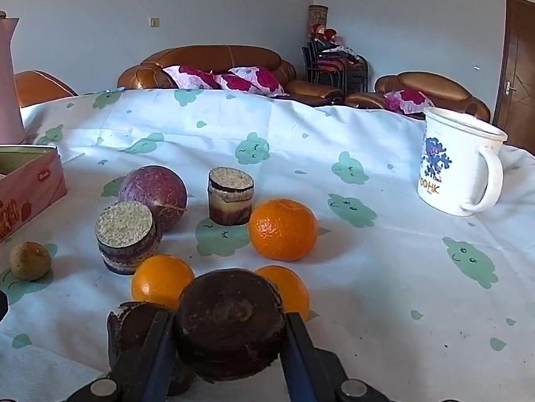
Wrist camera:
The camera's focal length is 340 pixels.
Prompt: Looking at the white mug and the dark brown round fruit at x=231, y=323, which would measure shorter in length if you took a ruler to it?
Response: The dark brown round fruit.

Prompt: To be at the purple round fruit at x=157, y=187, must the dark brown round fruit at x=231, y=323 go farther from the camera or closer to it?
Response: Farther.

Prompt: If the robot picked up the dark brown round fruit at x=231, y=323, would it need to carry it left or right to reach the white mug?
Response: Right.

